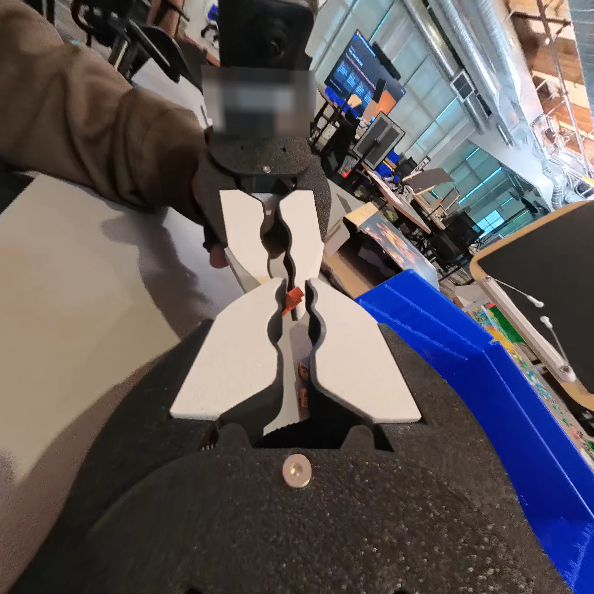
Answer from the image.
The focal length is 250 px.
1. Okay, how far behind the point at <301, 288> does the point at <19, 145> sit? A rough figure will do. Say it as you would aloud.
six centimetres
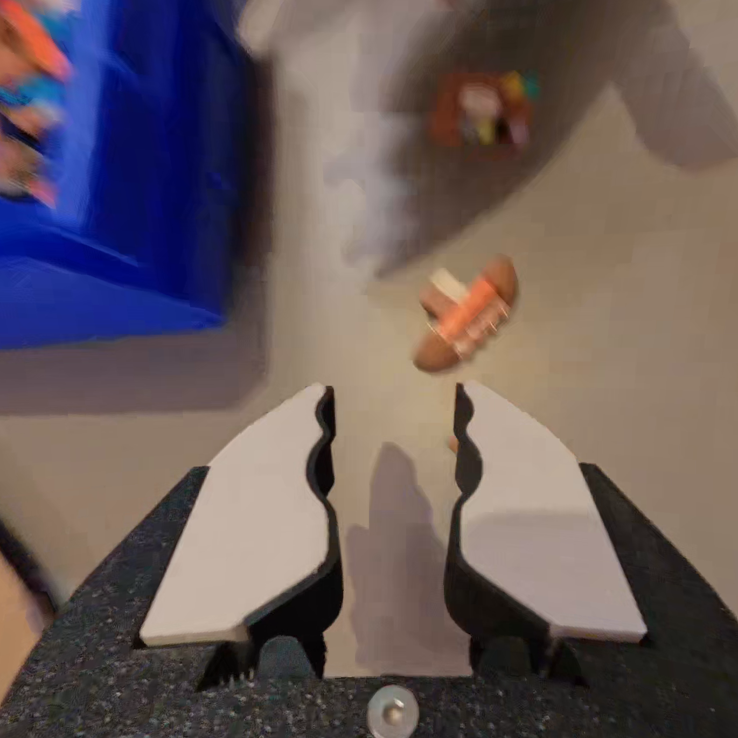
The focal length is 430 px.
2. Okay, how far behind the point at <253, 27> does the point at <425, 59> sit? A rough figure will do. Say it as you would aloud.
eight centimetres
